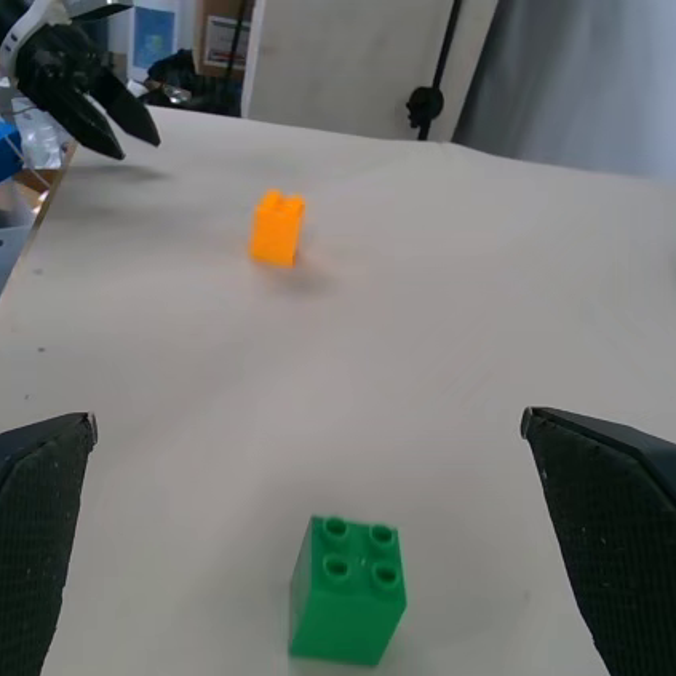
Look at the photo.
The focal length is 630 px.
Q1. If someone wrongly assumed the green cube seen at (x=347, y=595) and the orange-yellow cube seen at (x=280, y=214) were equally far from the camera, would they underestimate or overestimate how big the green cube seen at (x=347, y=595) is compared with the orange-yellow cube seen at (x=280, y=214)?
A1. Overestimate

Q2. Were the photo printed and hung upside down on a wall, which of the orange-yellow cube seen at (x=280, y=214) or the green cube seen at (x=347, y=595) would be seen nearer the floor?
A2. The orange-yellow cube

